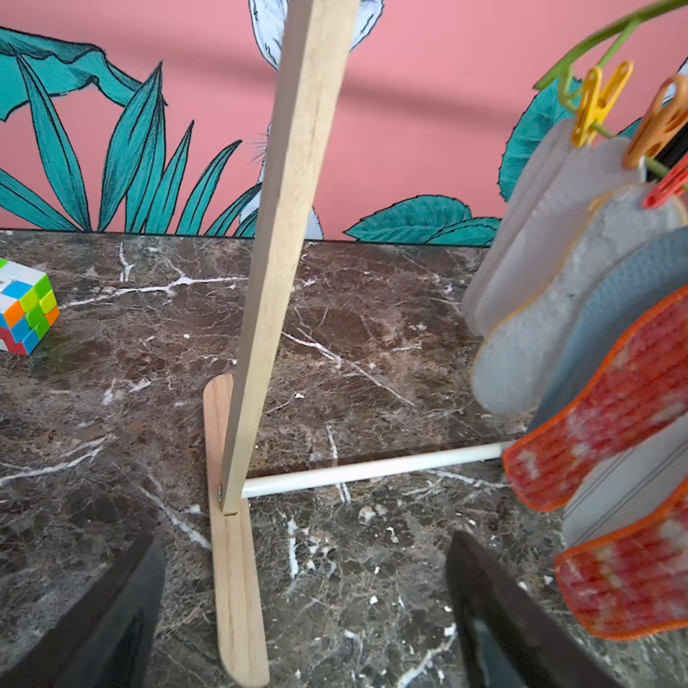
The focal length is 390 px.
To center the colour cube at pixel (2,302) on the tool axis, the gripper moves 0.25 metres left and 0.04 metres down.
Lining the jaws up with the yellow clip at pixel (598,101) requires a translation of 0.20 metres right and 0.10 metres up.
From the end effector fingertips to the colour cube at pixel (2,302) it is 0.35 metres.
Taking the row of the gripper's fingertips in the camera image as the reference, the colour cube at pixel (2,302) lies above it.
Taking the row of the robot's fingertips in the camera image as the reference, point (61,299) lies above it.
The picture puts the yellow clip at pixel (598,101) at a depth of 0.26 metres.
